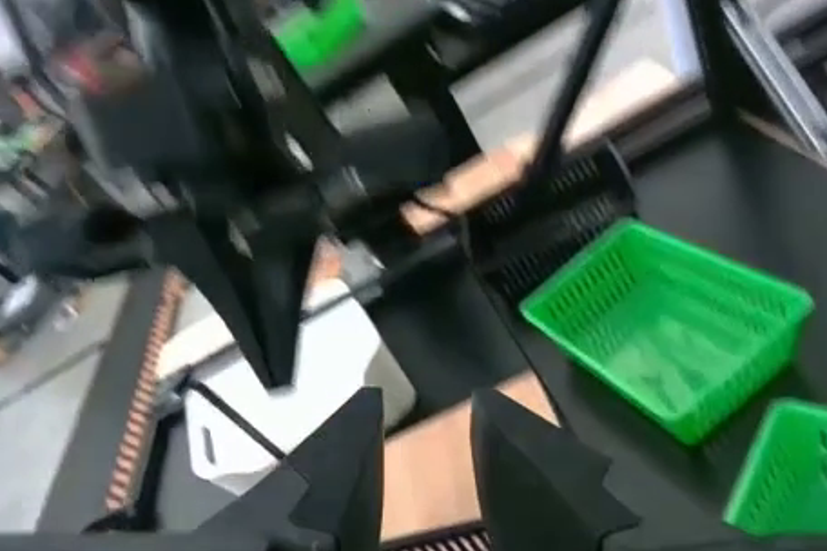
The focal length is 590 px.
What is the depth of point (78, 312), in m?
3.611
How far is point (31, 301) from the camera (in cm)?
386.9
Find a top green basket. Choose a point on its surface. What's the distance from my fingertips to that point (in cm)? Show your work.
Where the fingertips would meet: at (429, 412), depth ≈ 11.0 cm
Top green basket: at (673, 321), depth ≈ 43.0 cm
Forward = object depth - fingertip depth = 43.0 - 11.0 = 32.0 cm
Right of the fingertips ≈ 20.9 cm
Down from the fingertips ≈ -1.1 cm
Straight-line distance = √(forward² + right² + down²) = √(32.0² + 20.9² + (-1.1)²) = 38.2 cm
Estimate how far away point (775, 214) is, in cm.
45.3
